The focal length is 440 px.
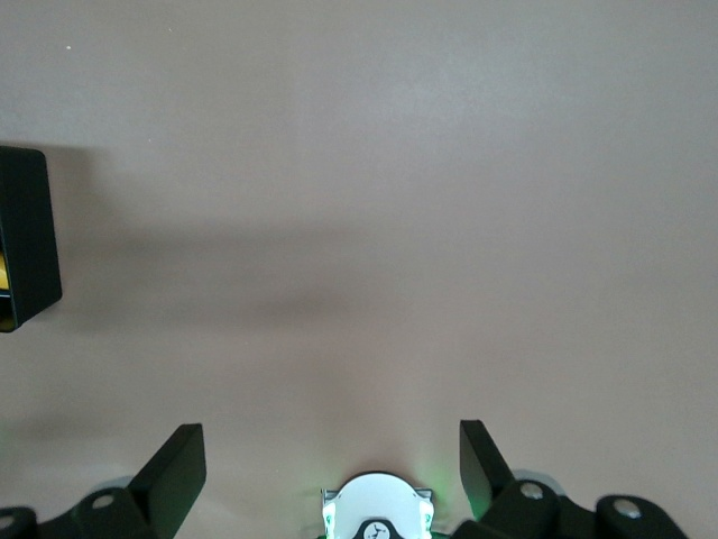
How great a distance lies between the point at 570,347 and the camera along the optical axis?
2.140 ft

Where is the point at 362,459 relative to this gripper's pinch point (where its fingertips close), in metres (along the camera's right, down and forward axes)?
(0.013, 0.254, 0.556)

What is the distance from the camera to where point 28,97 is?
580 millimetres

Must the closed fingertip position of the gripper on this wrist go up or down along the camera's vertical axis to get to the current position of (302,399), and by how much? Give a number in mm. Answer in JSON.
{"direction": "down", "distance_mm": 144}

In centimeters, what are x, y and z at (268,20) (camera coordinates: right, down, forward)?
(-11.8, -31.8, 54.7)

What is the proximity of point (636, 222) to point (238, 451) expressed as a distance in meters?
0.71

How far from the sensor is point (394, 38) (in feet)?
1.80

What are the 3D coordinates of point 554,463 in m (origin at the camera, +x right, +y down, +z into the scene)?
(0.317, 0.315, 0.708)

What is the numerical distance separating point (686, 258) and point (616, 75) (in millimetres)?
275

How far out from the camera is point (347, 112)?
574 mm

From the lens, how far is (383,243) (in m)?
0.62

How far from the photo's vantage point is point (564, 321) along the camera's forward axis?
0.64 m

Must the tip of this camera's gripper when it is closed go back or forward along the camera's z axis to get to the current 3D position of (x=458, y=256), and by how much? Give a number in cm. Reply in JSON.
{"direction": "forward", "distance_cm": 45.7}

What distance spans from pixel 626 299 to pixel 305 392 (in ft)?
1.65

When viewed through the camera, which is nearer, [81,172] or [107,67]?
[107,67]

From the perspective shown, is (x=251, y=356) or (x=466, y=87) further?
(x=251, y=356)

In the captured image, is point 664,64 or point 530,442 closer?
point 664,64

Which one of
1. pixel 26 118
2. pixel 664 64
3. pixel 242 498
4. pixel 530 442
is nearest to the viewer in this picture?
pixel 664 64

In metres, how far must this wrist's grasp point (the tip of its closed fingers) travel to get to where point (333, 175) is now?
0.47

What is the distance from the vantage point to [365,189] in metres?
0.60

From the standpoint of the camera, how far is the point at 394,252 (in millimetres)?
623

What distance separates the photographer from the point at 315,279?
63.7 centimetres

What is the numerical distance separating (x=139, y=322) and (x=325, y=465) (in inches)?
14.91

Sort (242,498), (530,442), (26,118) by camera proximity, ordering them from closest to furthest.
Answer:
(26,118) → (530,442) → (242,498)

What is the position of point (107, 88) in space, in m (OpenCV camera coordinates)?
(-0.340, -0.245, 0.575)

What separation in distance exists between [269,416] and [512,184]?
0.51m

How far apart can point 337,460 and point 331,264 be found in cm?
33.9
